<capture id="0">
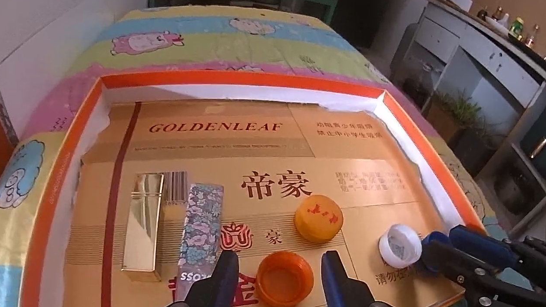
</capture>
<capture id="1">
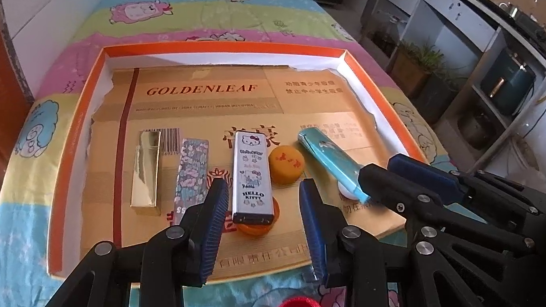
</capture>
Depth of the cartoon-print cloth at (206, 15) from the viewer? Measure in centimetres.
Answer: 37.6 cm
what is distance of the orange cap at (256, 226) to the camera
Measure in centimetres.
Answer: 14.7 cm
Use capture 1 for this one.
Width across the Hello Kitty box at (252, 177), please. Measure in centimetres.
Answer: 2.5 cm
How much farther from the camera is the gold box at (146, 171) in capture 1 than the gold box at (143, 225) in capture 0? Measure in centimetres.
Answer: 2.4 cm
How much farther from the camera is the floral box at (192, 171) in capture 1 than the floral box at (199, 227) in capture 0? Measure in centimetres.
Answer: 2.6 cm
